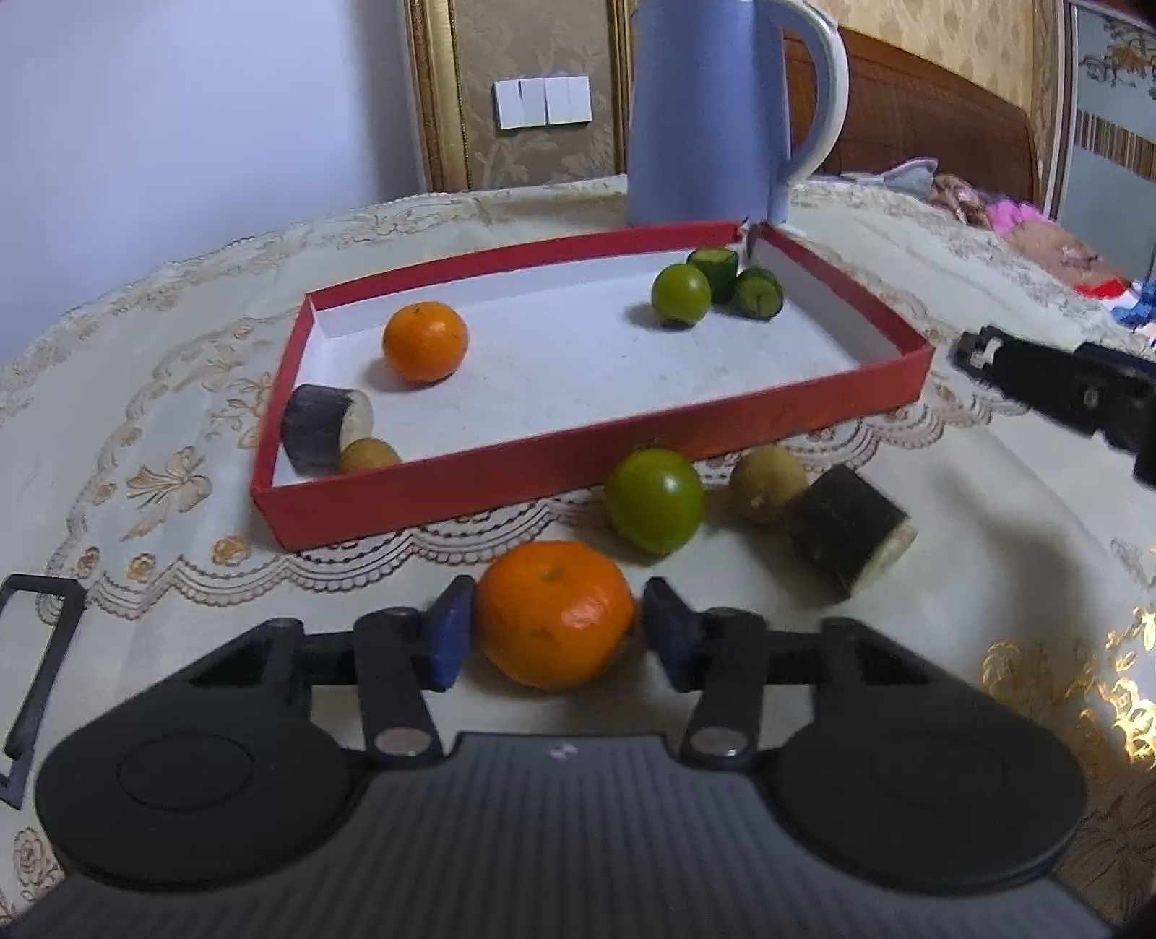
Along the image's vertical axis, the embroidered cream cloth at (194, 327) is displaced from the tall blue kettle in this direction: down.
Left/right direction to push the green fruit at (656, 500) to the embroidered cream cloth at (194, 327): left.
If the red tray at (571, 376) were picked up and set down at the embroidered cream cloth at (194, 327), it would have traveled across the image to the left.
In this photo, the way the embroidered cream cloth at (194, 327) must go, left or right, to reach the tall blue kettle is right.
